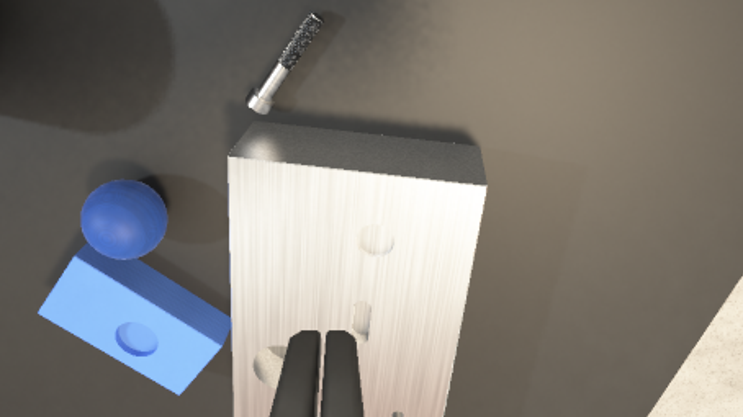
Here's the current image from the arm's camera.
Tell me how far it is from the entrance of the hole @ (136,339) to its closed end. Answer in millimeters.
4
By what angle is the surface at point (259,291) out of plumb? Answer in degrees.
90
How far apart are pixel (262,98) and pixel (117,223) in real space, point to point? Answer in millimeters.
89
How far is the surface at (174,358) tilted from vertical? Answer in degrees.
90
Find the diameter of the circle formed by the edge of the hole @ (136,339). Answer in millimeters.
24
